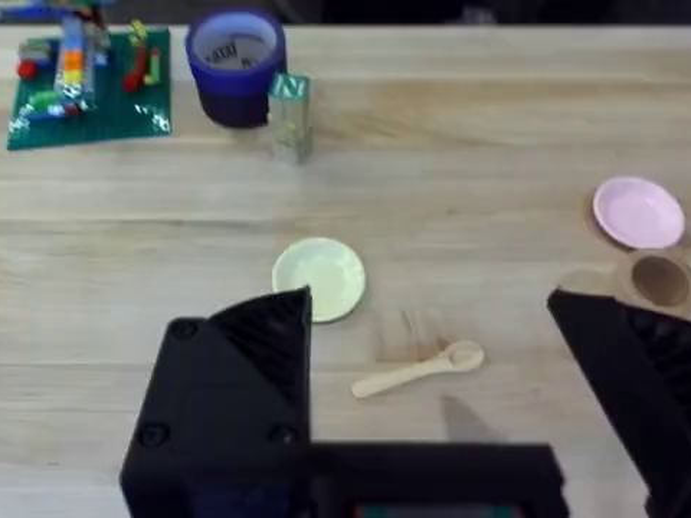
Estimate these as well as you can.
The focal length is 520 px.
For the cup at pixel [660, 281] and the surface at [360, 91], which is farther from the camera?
surface at [360, 91]
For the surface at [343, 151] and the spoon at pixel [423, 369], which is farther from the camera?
surface at [343, 151]
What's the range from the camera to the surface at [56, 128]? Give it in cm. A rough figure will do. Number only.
53
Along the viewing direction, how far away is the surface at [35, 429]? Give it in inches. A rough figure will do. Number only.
15
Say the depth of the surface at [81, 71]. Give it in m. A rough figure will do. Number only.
0.47
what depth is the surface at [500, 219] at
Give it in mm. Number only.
501
